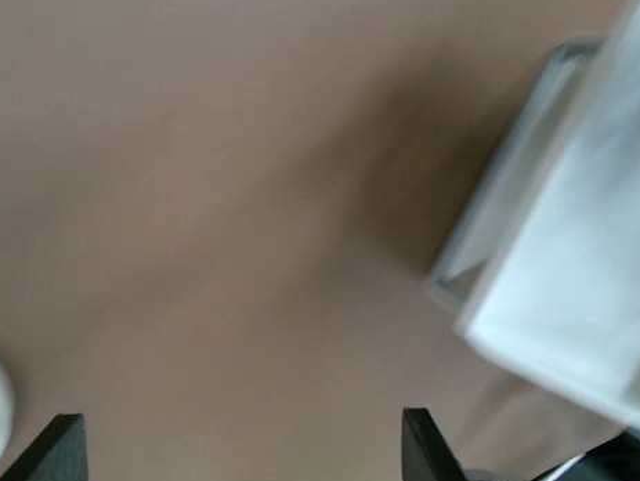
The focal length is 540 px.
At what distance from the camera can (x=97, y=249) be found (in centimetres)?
42.2

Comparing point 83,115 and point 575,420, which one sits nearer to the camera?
point 83,115

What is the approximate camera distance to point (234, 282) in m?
0.484

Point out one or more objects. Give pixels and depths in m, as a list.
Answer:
- cabinet (608,257): 0.368 m

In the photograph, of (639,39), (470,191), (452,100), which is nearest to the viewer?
(639,39)

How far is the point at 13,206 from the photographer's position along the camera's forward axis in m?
0.384

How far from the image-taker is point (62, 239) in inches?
16.07

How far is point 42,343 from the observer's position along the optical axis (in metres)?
0.431

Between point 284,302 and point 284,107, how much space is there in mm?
184

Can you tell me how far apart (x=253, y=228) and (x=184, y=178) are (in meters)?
0.078

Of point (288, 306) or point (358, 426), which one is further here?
point (358, 426)

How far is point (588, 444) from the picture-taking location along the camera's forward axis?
816mm

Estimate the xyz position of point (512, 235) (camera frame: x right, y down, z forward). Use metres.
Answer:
(0.115, -0.003, 0.330)

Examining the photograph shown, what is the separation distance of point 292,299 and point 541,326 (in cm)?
23.0

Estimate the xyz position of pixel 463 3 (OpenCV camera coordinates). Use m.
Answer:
(0.127, -0.211, 0.478)

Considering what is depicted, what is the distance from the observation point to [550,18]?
1.707 feet

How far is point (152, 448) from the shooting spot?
512 millimetres

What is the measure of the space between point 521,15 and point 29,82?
17.01 inches
